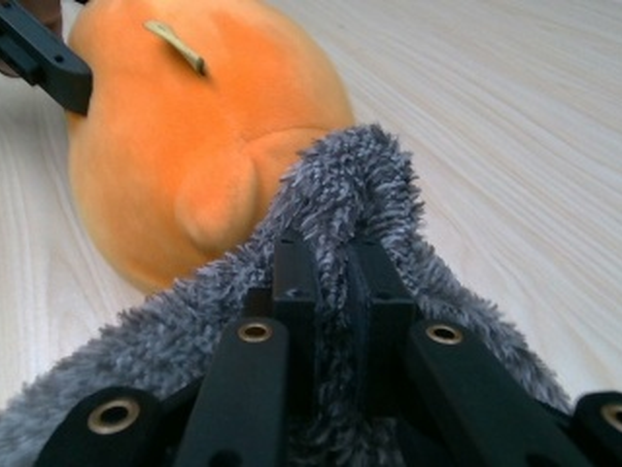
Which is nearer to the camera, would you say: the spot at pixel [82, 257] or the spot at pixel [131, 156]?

spot at pixel [131, 156]

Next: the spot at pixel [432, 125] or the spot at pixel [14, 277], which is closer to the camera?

spot at pixel [14, 277]

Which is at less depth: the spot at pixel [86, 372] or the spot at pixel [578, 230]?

spot at pixel [86, 372]

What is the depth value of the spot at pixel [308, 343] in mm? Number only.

72

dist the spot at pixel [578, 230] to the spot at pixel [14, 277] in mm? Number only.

287

